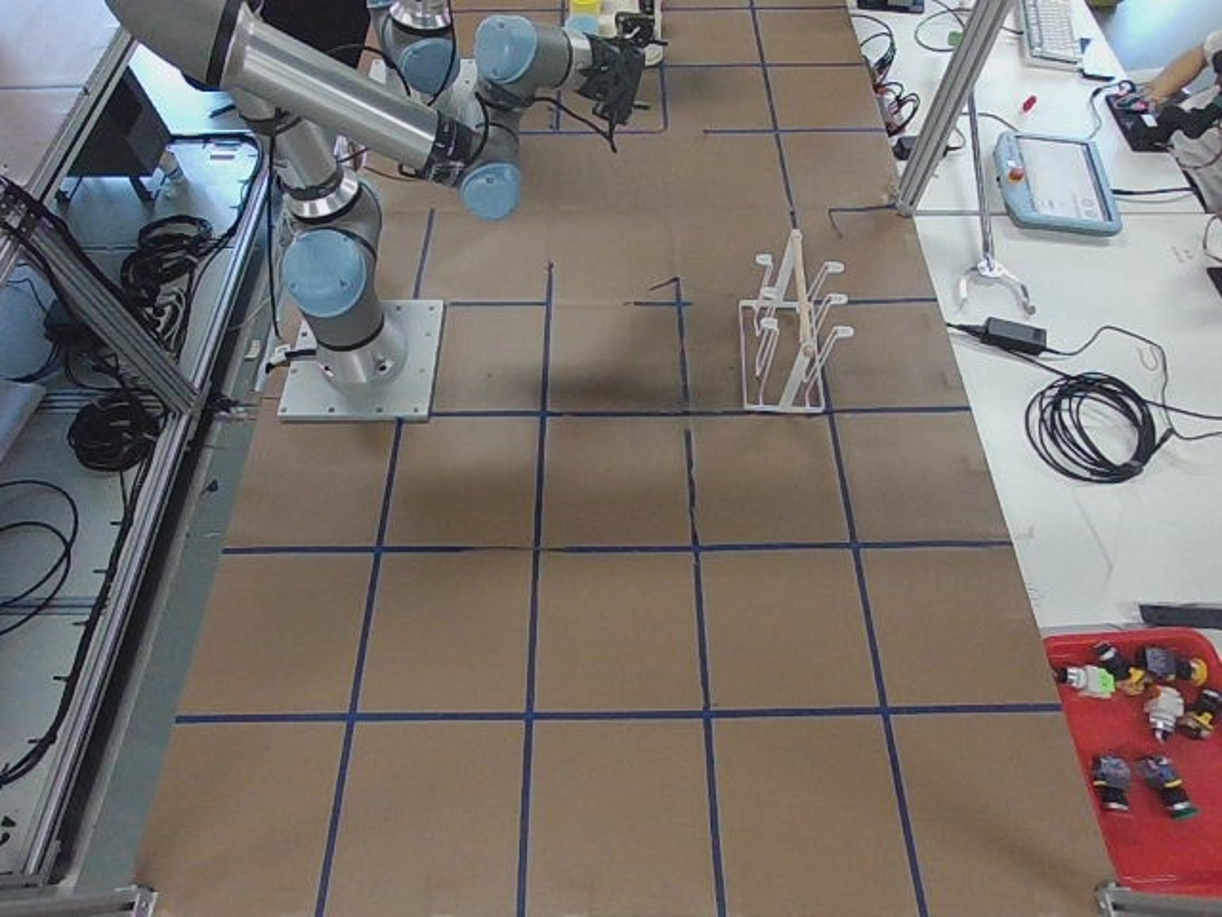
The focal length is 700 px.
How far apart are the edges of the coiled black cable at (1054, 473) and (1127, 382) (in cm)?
23.6
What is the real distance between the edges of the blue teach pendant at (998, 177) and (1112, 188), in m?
0.240
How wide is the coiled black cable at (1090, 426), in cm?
20.4
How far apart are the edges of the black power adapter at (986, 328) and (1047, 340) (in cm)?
11.1
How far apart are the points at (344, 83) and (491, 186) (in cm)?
19.4
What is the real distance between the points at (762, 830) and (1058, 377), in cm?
97.3
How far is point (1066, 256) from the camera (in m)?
1.448
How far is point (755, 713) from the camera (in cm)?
94.3
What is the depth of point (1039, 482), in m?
1.192
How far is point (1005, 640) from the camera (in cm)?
98.3
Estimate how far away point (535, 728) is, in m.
0.937
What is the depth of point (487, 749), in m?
0.925
